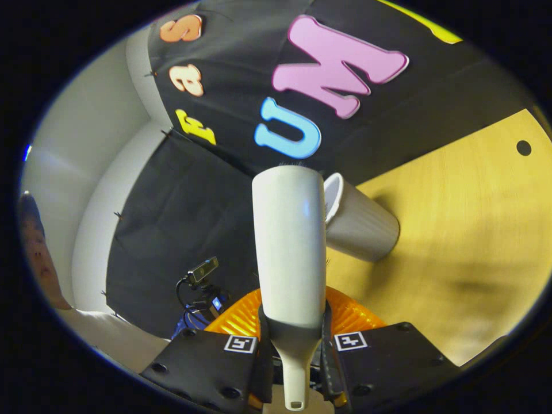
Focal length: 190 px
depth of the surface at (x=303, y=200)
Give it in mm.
about 86 mm
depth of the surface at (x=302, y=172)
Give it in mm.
about 88 mm
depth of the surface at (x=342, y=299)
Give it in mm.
about 95 mm
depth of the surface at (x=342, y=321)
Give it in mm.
about 76 mm
